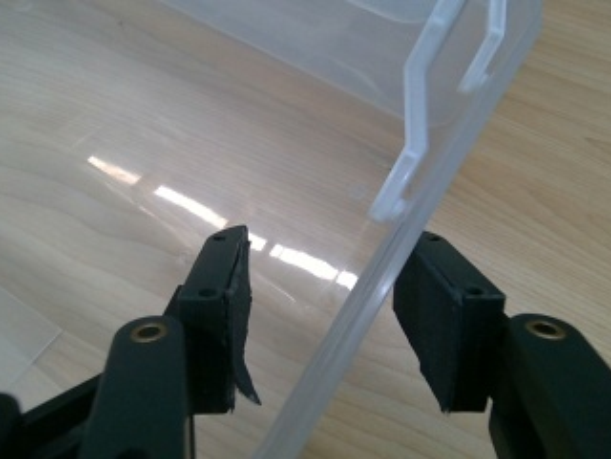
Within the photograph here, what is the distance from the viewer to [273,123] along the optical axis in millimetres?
229

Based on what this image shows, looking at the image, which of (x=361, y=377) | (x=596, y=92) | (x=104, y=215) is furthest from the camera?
(x=596, y=92)

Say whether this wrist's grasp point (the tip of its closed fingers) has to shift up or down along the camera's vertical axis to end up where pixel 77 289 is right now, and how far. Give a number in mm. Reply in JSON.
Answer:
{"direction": "down", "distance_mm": 20}

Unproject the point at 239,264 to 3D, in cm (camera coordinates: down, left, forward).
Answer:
(0.7, 1.4, 8.5)

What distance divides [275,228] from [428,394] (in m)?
0.097

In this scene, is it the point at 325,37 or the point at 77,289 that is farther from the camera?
the point at 325,37

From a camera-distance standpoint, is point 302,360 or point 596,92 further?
point 596,92

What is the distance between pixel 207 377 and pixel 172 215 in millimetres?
134

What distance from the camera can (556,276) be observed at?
0.198 metres

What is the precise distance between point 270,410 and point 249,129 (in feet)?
0.466

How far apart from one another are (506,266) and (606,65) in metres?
0.178

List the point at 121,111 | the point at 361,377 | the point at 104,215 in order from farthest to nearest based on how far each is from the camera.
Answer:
the point at 121,111, the point at 104,215, the point at 361,377

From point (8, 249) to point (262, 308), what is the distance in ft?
0.387

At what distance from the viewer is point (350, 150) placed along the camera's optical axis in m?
0.226

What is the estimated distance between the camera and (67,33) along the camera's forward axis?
0.252 metres

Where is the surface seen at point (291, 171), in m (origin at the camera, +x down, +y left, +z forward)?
(-0.030, 0.008, 0.215)

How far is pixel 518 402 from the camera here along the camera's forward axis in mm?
69

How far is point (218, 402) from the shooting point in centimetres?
7.7

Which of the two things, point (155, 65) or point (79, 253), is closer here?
point (79, 253)

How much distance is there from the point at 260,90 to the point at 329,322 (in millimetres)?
140

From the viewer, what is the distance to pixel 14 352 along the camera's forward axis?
16.1cm

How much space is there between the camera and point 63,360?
0.162m

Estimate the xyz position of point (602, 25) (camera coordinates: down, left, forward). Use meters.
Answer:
(-0.143, -0.208, 0.297)

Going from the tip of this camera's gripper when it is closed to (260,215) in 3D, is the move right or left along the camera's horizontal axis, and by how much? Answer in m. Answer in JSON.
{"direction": "left", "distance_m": 0.026}

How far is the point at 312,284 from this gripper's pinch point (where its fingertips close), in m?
0.076

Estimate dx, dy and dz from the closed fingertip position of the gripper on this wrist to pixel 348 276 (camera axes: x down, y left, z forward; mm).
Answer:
(15, -15, 77)

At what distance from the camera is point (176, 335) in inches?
2.62
